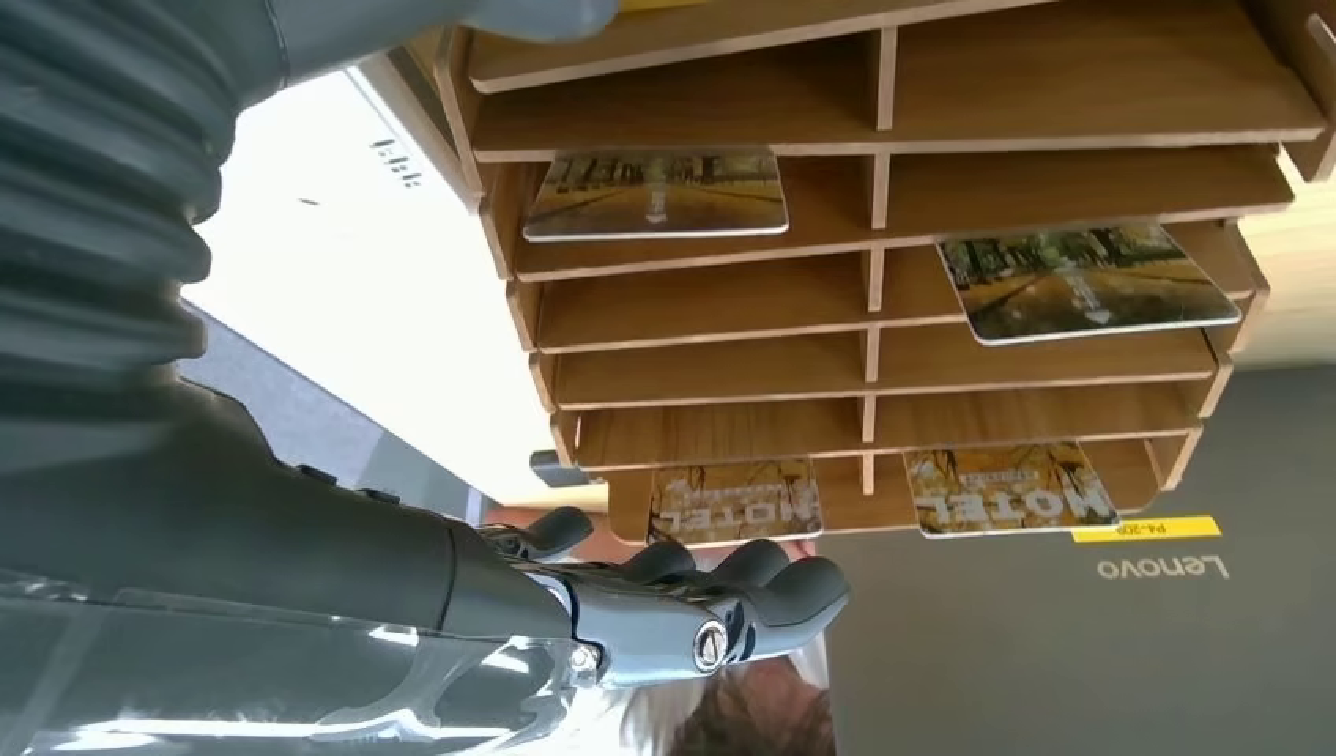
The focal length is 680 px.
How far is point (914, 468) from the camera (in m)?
0.22
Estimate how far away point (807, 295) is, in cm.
20.0
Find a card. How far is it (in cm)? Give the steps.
Position in the image: (1050, 284)
Edges: (957, 293), (1202, 271)
Size in the image = √((1202 - 957)² + (293 - 271)²) = 246 px
Actual size ≈ 5.3 cm
Depth = focal length · actual size / size in the image = 680 · 5.3 / 246 = 14.7 cm
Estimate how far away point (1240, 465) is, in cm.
37.6
